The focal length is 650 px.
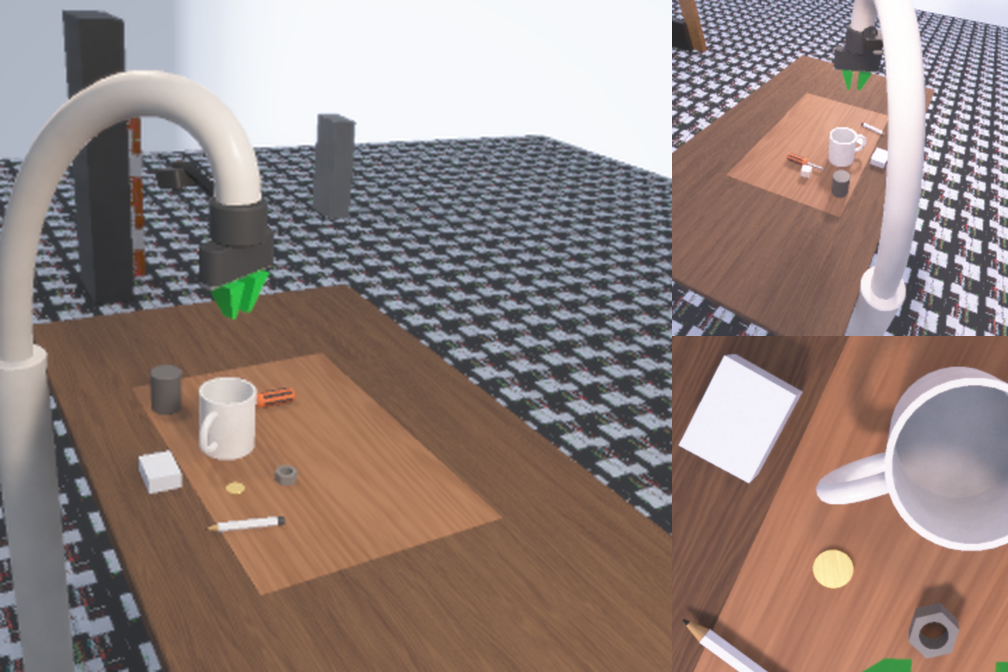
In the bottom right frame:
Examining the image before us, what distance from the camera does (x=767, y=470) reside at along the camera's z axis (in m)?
0.37

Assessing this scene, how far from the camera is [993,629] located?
379 mm

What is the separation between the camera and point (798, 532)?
1.231 ft

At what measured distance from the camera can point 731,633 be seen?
396 mm

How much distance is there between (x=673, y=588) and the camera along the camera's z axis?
0.39m

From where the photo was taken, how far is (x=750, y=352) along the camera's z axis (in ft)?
1.16
